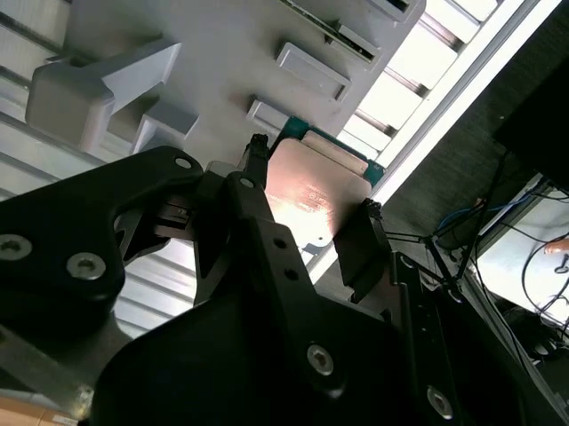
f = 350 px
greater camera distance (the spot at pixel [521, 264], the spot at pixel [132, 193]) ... The spot at pixel [521, 264]
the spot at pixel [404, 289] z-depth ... 97 millimeters
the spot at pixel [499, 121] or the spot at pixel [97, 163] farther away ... The spot at pixel [499, 121]
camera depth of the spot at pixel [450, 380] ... 73 millimeters
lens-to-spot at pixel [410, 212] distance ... 1340 millimeters
